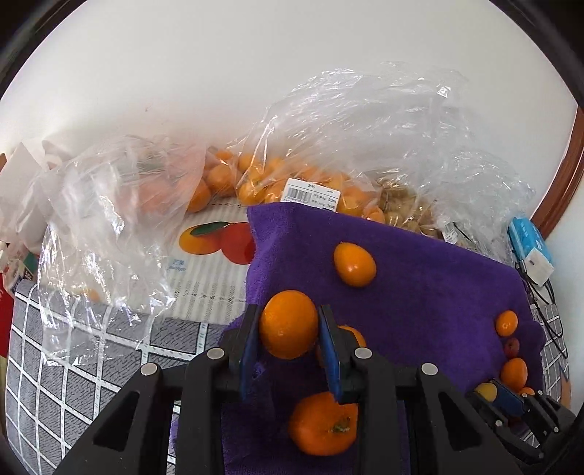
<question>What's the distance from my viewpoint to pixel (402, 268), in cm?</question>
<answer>20.1cm or so.</answer>
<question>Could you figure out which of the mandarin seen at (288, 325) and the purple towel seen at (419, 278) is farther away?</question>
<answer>The more distant is the purple towel.</answer>
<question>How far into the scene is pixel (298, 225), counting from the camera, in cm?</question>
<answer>18.2cm.</answer>
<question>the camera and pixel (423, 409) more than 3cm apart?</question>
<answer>yes</answer>
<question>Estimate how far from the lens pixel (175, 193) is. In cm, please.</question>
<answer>The camera is 17.5cm from pixel (175, 193).</answer>
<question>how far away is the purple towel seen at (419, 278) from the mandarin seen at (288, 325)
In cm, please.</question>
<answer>The distance is about 16.9cm.</answer>
